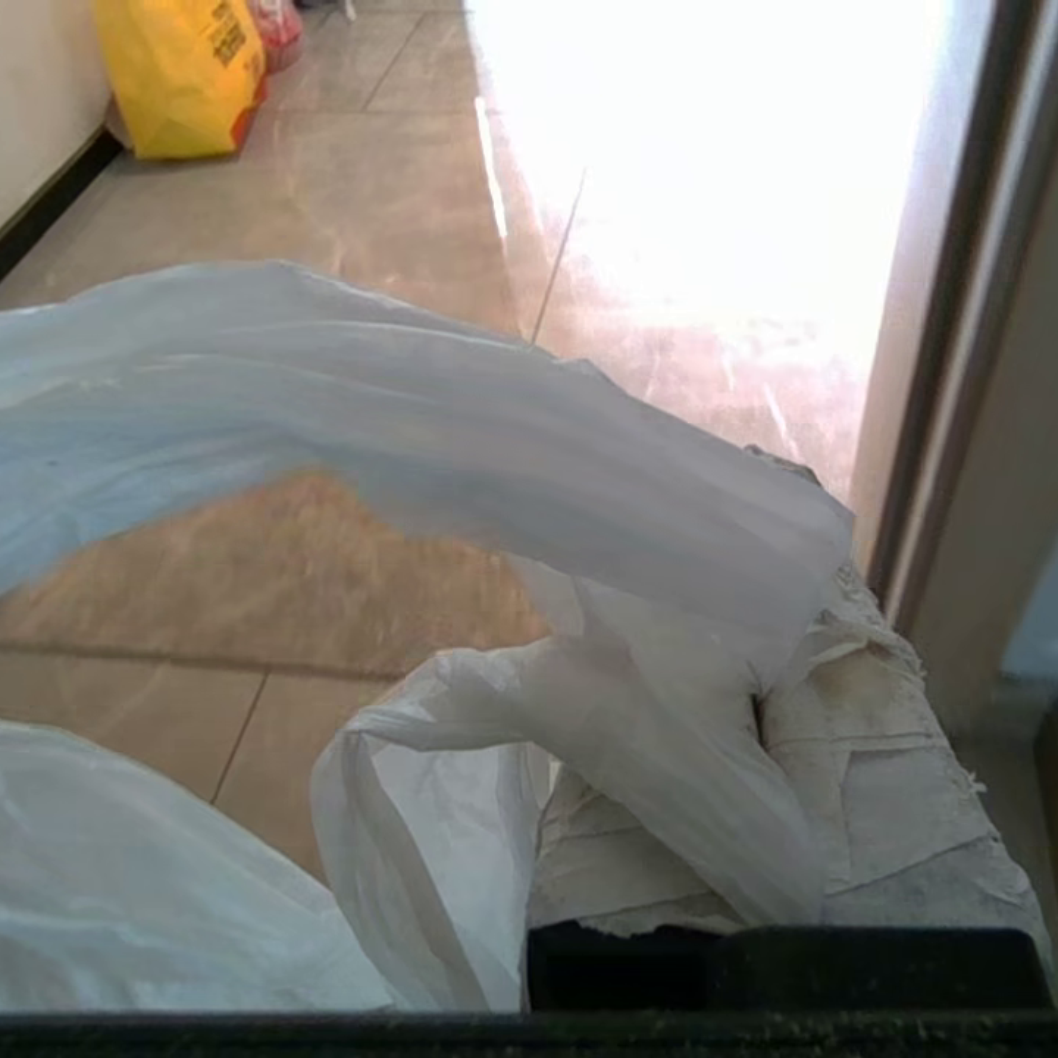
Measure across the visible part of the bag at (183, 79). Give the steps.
True size ≈ 23.0 cm
Edges: (110, 79), (263, 79)
Apparent size = 263 − 110 = 153 px
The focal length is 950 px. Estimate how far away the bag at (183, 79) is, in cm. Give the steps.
Distance from the camera = focal length × true size ÷ apparent size = 950 × 23.0 ÷ 153 = 142.8 cm
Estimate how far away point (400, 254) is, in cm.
132.1
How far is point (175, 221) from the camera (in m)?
1.40
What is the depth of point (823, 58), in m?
1.69
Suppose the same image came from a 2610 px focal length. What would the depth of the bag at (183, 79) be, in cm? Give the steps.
Distance from the camera = focal length × true size ÷ apparent size = 2610 × 23.0 ÷ 153 = 392.4 cm
